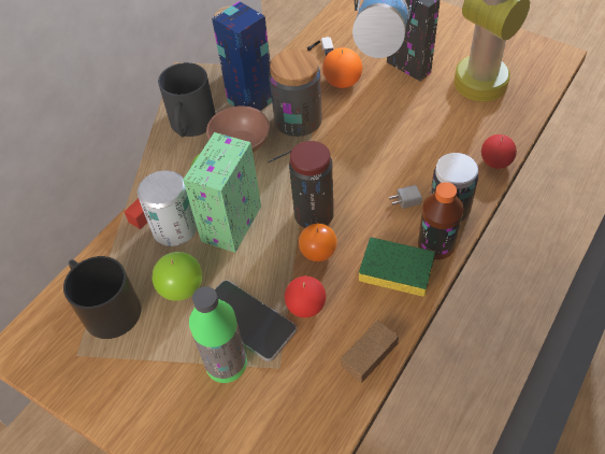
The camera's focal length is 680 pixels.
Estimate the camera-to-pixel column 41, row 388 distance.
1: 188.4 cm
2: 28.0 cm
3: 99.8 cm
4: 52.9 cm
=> 3
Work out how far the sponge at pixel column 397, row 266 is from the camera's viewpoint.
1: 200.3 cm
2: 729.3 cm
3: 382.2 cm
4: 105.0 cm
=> 4
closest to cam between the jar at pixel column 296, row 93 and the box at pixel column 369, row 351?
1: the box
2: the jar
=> 1
